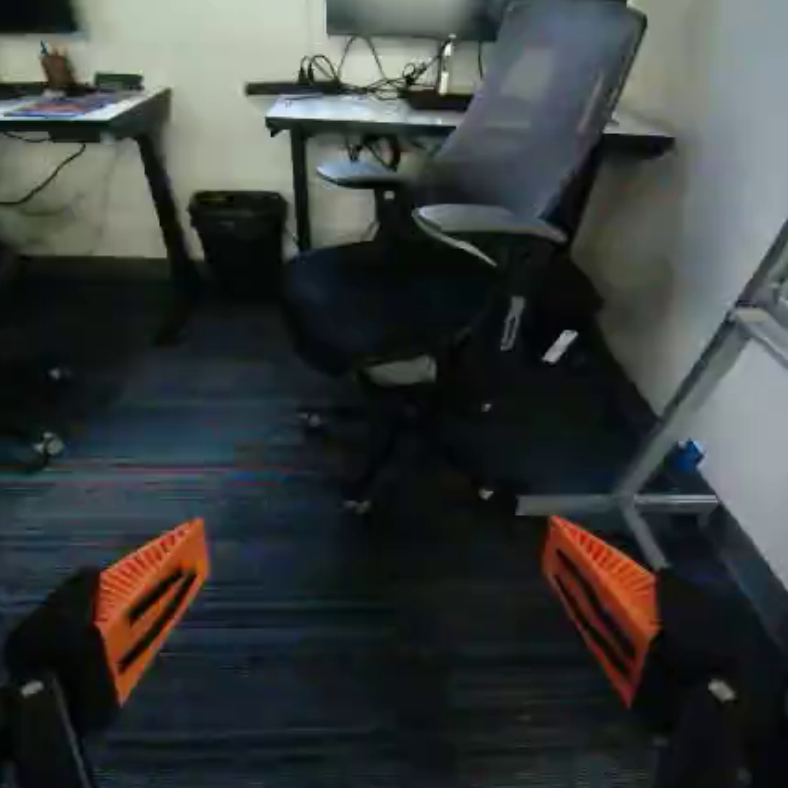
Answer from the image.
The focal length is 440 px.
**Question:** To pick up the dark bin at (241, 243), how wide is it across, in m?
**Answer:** 0.325

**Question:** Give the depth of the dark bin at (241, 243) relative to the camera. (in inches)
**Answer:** 71.5

